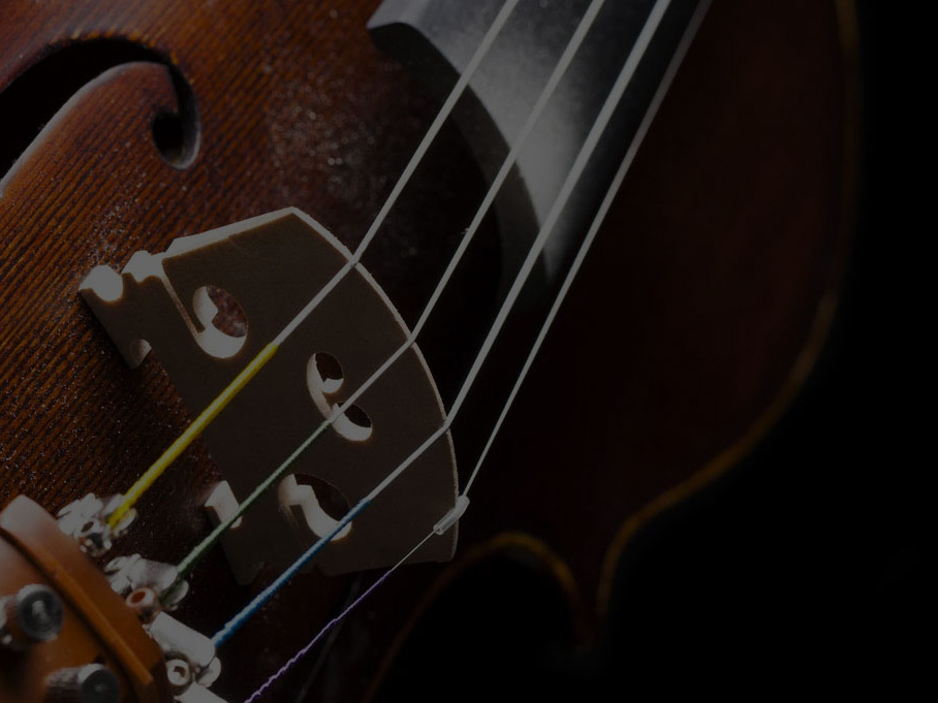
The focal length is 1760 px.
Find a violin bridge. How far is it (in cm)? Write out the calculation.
Location: (290, 390)
Edges: (176, 241), (421, 557)
Size in the image = √((421 − 176)² + (557 − 241)²) = 400 px
Actual size ≈ 3.9 cm
Distance from the camera = focal length × actual size ÷ size in the image = 1760 × 3.9 ÷ 400 = 17.2 cm
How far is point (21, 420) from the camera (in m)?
0.17
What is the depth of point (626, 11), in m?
0.22
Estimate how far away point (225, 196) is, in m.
0.19
